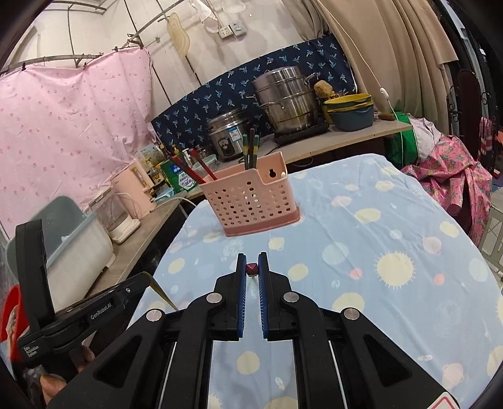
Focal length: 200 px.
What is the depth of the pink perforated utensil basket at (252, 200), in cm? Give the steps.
True size ≈ 18.1 cm
Edge pixels: (212, 209), (290, 185)
Size in the image = √((290 − 212)² + (209 − 185)²) = 82 px
Depth = focal length × true size ÷ size in the image = 200 × 18.1 ÷ 82 = 44.1 cm
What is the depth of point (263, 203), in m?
0.407
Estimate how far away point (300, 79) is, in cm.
73.4
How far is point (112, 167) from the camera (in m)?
0.865
